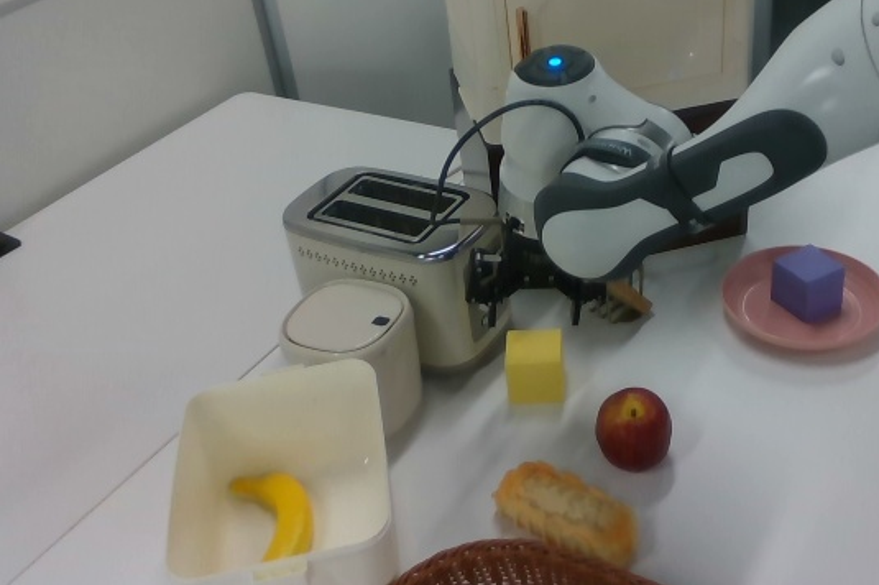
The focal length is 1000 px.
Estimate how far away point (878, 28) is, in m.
0.66
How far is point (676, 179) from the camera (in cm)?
73.7
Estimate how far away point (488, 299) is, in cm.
105.8
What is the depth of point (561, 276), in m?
1.04
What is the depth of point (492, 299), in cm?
105.8
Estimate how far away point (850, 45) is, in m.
0.67
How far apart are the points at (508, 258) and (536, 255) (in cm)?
4.0
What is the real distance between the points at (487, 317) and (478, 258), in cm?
9.0
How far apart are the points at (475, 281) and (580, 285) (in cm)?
11.9
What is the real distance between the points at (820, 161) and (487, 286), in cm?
45.8
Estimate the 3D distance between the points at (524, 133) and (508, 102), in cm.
3.1
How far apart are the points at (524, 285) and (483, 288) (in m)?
0.05
